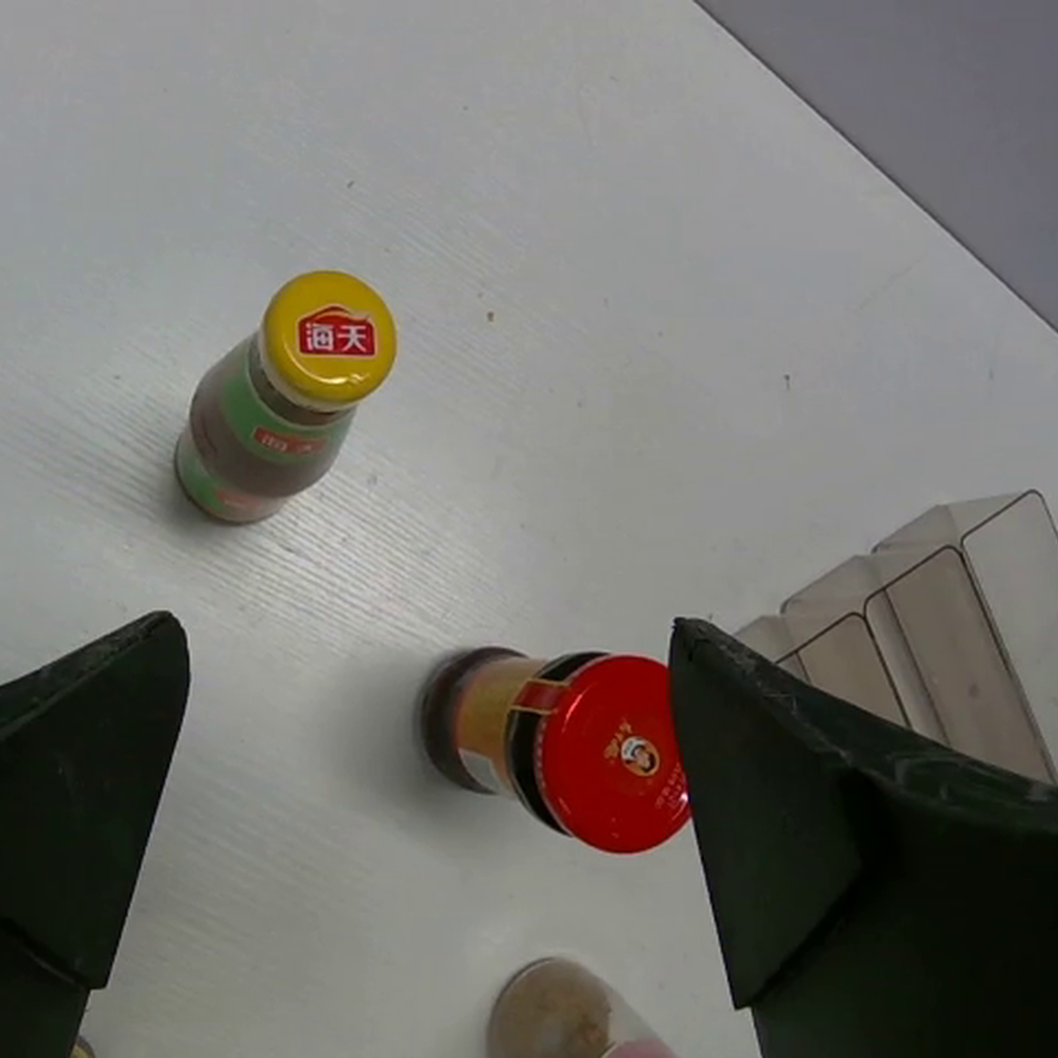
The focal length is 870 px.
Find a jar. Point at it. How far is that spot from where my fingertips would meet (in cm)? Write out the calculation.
Where the fingertips would meet: pixel (423, 635), depth ≈ 14.9 cm
Jar: pixel (567, 737), depth ≈ 28.2 cm
Forward = object depth - fingertip depth = 28.2 - 14.9 = 13.3 cm
Right of the fingertips ≈ 4.2 cm
Down from the fingertips ≈ 4.8 cm
Total distance = √(forward² + right² + down²) = √(13.3² + 4.2² + 4.8²) = 14.8 cm
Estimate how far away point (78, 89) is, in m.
0.376
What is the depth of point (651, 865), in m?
0.441
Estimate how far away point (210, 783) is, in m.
0.368
